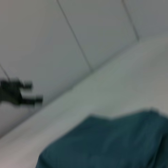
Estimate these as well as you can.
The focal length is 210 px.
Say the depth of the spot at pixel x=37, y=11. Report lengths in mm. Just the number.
1009
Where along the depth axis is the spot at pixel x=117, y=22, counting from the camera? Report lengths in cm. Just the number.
124.0
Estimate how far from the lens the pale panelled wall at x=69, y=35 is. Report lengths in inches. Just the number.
42.7
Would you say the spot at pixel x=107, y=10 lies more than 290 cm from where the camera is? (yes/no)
No.
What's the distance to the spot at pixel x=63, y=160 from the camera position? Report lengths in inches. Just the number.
18.6
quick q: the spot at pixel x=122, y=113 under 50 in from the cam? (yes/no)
Yes.
